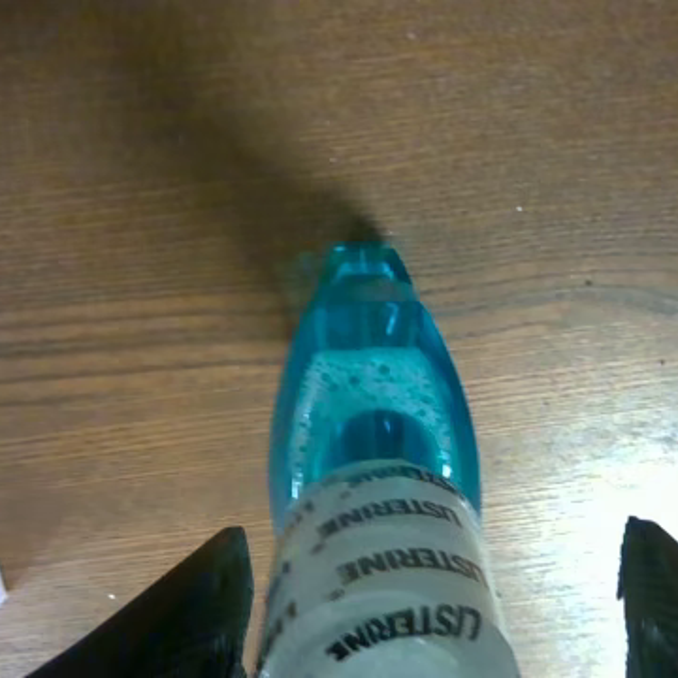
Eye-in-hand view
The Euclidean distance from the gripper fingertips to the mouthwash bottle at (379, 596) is 0.028m.
